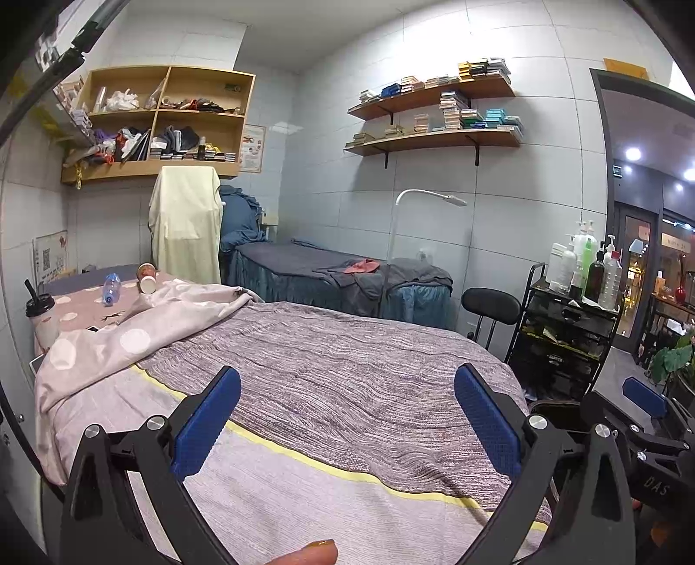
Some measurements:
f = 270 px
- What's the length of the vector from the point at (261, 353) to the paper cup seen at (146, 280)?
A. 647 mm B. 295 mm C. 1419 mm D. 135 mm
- A
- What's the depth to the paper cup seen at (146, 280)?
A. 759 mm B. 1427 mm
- A
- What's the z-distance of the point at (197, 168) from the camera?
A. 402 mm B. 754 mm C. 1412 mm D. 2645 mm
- C
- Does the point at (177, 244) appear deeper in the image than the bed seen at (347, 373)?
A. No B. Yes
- B
